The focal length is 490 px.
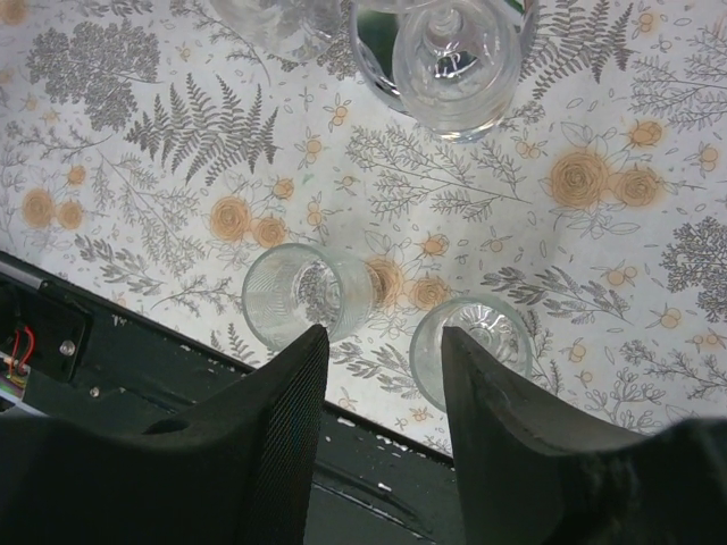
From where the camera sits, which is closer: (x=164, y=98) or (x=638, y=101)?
(x=638, y=101)

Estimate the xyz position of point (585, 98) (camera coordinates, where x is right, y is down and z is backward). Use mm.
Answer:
(166, -130, -358)

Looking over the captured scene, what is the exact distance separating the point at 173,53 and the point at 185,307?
233 millimetres

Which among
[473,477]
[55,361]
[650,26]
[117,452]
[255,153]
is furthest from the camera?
[55,361]

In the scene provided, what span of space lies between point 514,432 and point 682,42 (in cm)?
38.9

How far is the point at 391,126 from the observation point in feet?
1.312

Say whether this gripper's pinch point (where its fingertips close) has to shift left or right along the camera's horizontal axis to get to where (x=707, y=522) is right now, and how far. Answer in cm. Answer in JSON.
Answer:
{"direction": "right", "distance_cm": 1.6}

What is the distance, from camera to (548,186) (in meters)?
0.365

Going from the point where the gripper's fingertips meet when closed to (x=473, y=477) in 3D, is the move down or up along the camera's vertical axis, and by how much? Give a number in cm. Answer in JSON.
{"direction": "down", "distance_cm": 2.1}

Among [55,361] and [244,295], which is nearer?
[244,295]

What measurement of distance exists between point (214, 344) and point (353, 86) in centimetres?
25.4

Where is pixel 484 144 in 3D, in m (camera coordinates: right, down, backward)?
(0.094, -0.099, -0.379)

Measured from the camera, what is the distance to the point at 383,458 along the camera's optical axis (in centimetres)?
39.7

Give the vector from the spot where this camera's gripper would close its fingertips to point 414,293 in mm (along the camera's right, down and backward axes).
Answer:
(34, -3, -244)

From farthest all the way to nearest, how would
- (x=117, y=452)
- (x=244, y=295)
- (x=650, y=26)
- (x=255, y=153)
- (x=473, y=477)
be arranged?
(x=255, y=153), (x=650, y=26), (x=244, y=295), (x=473, y=477), (x=117, y=452)

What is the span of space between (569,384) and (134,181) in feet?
1.378

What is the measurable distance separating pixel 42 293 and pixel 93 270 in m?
0.064

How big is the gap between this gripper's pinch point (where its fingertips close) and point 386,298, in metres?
0.251

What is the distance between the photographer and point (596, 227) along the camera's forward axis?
35.5 cm

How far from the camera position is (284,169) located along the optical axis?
42.6 centimetres

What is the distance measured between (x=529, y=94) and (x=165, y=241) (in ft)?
1.111

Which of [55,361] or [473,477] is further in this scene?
[55,361]

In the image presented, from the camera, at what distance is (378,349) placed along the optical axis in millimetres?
400

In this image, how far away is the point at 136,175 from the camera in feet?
1.538

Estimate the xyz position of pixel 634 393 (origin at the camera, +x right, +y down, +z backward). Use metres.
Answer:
(0.198, 0.088, -0.346)

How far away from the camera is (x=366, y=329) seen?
0.404 meters

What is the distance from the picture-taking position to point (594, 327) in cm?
35.4
